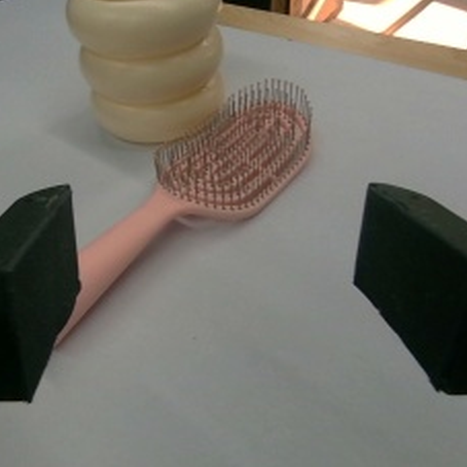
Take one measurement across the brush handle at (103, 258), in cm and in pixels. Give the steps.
Real span ~ 2.2 cm
Edges: (88, 244), (120, 274)
Span in the image = sqrt((120 - 88)**2 + (274 - 244)**2) = 44 px
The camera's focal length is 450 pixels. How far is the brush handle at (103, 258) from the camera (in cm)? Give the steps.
Depth = focal length * real span / span in the image = 450 * 2.2 / 44 = 22.5 cm
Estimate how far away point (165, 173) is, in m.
0.281
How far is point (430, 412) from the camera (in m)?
0.179
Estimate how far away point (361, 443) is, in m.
0.173
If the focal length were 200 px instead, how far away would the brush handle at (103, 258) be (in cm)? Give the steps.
Depth = focal length * real span / span in the image = 200 * 2.2 / 44 = 10.0 cm
